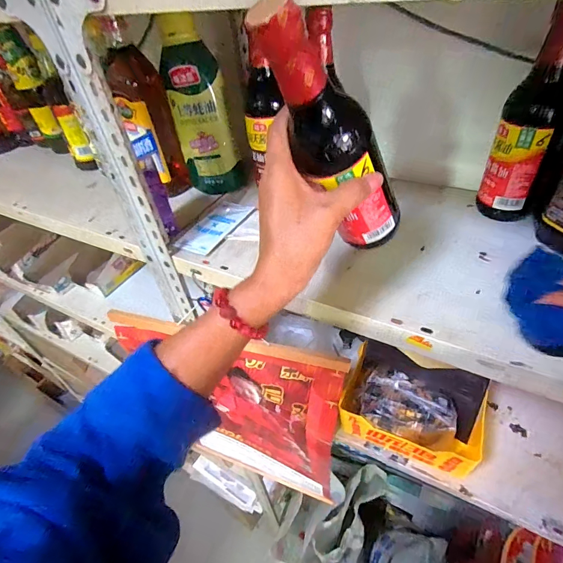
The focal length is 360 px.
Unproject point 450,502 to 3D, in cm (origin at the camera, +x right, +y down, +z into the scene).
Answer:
(62.5, 81.4, 131.4)

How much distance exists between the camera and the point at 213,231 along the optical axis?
0.522 metres

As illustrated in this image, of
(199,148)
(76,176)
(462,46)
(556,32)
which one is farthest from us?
(76,176)

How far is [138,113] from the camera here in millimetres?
527

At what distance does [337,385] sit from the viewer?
56.0cm

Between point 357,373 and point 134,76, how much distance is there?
566mm

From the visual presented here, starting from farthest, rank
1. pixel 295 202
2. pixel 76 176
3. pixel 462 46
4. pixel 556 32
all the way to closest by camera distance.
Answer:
pixel 76 176 > pixel 462 46 > pixel 556 32 > pixel 295 202

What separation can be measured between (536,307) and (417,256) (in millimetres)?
138

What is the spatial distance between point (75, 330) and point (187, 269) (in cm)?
97.9

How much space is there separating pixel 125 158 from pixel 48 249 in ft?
2.565

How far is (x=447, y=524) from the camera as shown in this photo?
131.2 centimetres

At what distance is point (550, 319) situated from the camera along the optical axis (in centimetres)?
33.8

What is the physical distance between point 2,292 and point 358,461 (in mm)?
1579

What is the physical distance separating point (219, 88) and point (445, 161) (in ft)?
1.147

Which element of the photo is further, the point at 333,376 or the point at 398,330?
the point at 333,376

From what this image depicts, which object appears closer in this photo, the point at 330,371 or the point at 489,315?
the point at 489,315

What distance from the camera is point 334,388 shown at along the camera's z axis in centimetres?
56.4

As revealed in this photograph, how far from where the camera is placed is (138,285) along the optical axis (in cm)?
100.7

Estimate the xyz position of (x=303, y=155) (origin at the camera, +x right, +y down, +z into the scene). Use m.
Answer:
(0.018, -0.100, 0.287)

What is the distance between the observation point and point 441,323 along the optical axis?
1.197 ft

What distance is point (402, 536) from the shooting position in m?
1.345

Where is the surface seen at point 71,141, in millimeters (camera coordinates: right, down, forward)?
(-400, -267, 695)

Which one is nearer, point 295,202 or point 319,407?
point 295,202
